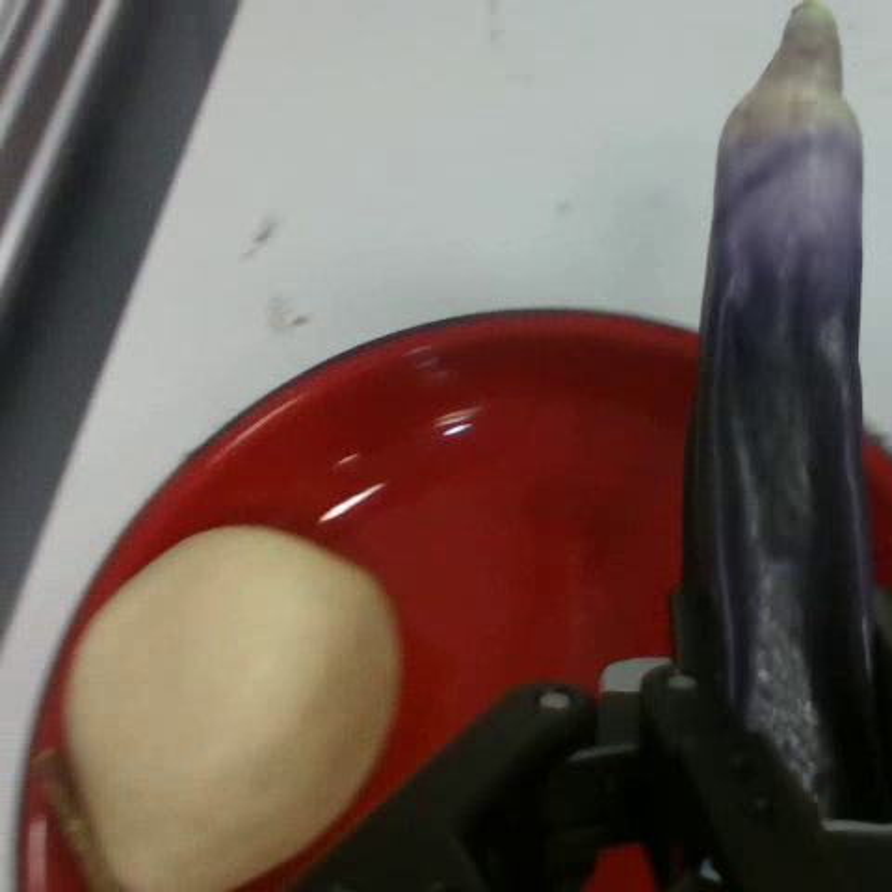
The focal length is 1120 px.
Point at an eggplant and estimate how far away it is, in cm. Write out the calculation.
Position in the image: (781, 465)
Endpoints: (693, 415), (860, 408)
Size in pixels = √((860 − 693)² + (415 − 408)²) = 167 px
Physical size ≈ 2.5 cm
Depth = focal length × physical size / size in pixels = 1120 × 2.5 / 167 = 16.8 cm
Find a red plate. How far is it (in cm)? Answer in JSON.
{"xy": [502, 484], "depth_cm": 32.4}
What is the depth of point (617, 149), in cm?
37.1
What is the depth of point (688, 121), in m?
0.371
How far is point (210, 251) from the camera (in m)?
0.379
